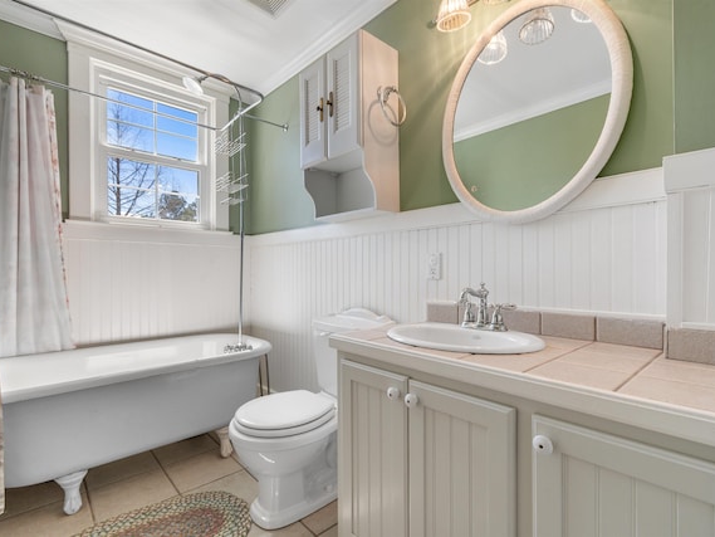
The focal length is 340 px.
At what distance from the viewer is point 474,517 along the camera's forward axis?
85 cm

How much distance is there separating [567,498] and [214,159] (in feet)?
9.61

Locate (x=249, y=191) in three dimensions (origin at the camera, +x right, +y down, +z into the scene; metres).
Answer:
(-0.94, -0.66, 2.95)

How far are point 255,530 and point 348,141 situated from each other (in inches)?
69.1

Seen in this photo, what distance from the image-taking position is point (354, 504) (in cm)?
117

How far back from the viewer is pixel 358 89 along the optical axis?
1.61 m

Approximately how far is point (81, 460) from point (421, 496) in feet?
5.02

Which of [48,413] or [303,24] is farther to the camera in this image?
[303,24]

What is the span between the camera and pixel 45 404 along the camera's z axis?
56.3 inches

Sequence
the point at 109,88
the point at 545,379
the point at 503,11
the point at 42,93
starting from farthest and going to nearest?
the point at 109,88 > the point at 42,93 > the point at 503,11 > the point at 545,379

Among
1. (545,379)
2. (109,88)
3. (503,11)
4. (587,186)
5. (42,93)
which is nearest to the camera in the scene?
(545,379)

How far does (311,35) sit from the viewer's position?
84.6 inches

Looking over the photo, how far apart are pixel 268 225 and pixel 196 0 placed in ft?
4.70

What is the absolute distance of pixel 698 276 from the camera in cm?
88

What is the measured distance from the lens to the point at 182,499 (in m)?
1.60

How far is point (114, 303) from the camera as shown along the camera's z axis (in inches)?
90.5

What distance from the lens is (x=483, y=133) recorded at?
1438 millimetres

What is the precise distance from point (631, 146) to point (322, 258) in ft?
5.22

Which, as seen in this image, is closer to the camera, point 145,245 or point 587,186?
point 587,186

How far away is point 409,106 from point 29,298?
7.68 feet

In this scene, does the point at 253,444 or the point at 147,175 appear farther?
the point at 147,175

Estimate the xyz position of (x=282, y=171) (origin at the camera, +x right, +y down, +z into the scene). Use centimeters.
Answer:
(-58, -74, 259)

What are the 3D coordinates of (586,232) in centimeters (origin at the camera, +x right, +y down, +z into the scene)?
(78, -12, 118)
